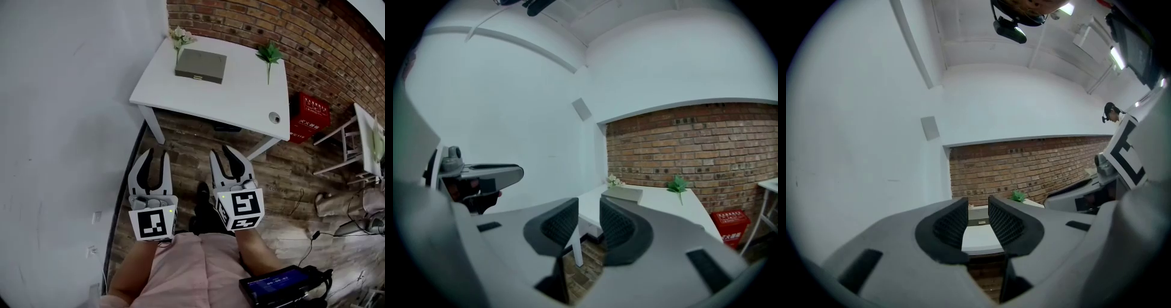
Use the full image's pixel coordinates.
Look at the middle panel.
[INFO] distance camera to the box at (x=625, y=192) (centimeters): 55.7
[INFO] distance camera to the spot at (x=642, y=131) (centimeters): 77.9
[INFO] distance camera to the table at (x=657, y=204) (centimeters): 42.2
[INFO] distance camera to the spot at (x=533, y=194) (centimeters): 55.4
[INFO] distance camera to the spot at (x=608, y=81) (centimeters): 84.2
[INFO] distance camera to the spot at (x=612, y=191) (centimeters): 60.0
